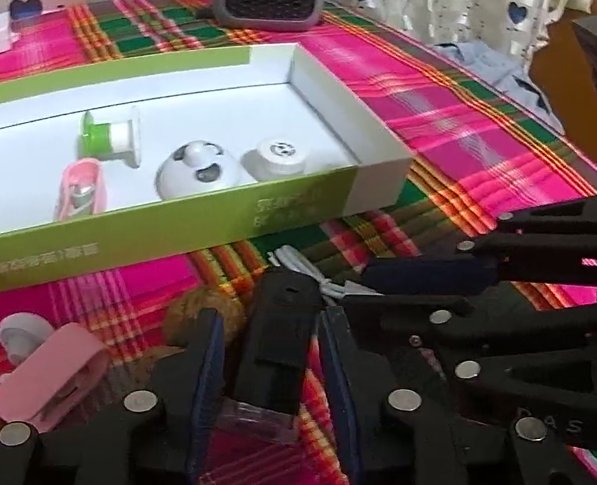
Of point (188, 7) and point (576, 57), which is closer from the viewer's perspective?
point (188, 7)

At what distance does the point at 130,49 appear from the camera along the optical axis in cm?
33.5

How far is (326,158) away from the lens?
0.25 m

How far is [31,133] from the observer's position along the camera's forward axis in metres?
0.23

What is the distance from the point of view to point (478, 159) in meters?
0.28

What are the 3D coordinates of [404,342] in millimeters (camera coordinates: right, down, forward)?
(39, 37, 148)

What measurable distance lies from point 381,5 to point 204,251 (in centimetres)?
61.2

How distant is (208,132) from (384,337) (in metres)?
0.17

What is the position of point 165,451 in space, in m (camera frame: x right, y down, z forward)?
(-0.024, 0.040, 0.070)

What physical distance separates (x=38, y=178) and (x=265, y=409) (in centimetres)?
18.1

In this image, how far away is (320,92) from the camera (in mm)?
276

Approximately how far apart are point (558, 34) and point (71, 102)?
1.02 metres

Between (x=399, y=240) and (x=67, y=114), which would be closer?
(x=399, y=240)

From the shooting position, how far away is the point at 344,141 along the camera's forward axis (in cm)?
26.5

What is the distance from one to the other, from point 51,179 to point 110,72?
8.6 centimetres

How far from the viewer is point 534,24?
2.396ft

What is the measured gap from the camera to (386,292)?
18.2cm

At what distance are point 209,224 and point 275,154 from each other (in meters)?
0.06

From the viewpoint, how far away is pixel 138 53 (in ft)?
1.09

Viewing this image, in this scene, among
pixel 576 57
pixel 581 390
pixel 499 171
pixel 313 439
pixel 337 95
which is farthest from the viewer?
pixel 576 57

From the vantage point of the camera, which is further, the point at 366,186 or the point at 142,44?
the point at 142,44

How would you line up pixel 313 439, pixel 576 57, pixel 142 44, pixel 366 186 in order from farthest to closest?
pixel 576 57 > pixel 142 44 > pixel 366 186 > pixel 313 439

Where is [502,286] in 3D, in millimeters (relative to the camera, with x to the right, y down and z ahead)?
(109, 25, 206)
